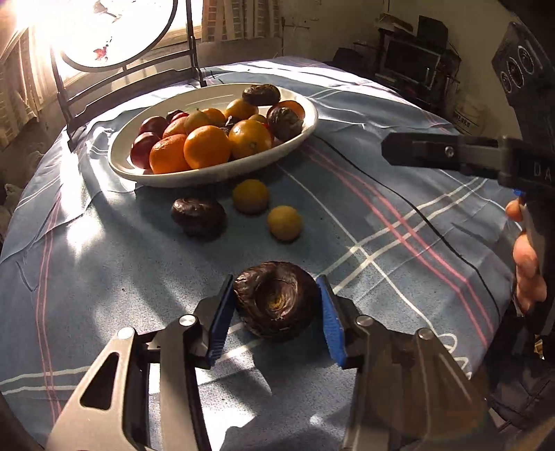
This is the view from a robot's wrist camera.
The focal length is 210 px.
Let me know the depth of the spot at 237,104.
21.3cm, roughly.
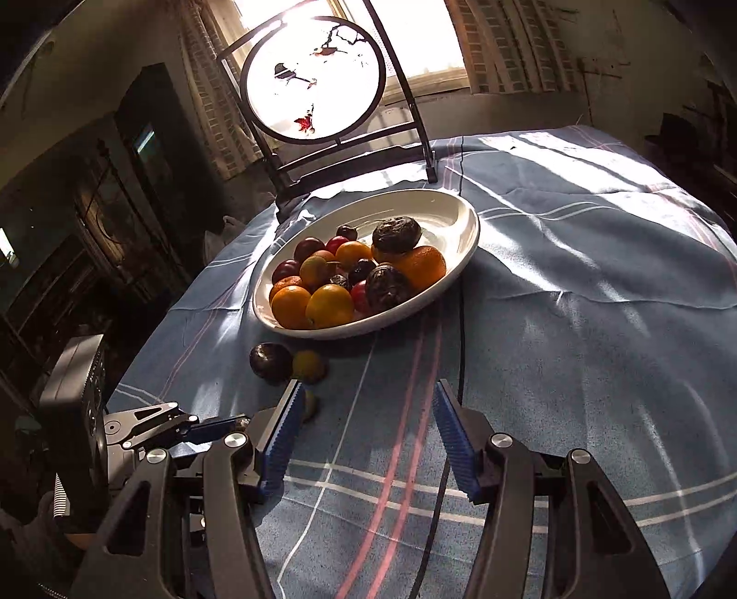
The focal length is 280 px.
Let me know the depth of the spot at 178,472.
6.2cm, roughly.
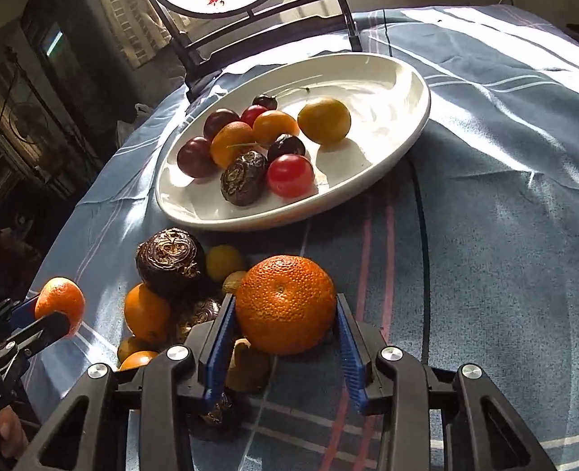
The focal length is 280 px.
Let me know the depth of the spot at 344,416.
10.0cm, roughly.
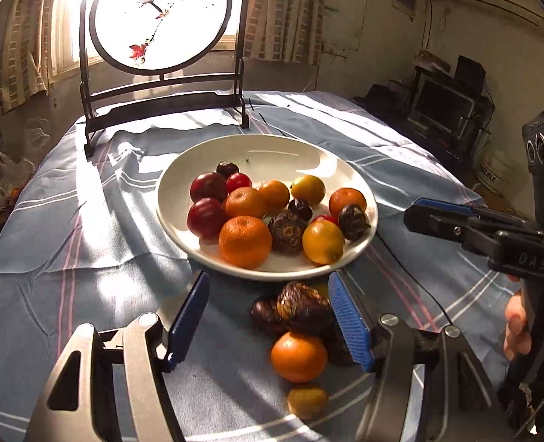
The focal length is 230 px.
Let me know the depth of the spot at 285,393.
13.3cm, roughly.
